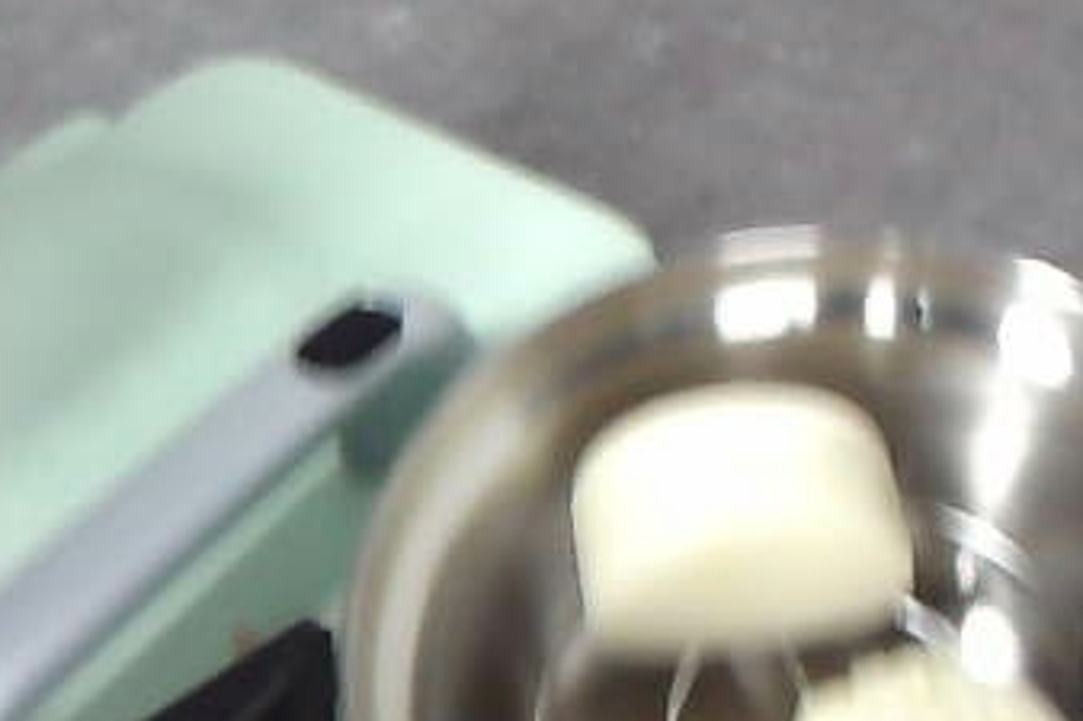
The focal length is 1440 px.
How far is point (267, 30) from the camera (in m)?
0.556
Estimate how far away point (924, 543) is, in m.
0.275
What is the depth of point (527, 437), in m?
0.262
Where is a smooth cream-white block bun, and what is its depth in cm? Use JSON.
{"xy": [738, 523], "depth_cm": 25.1}
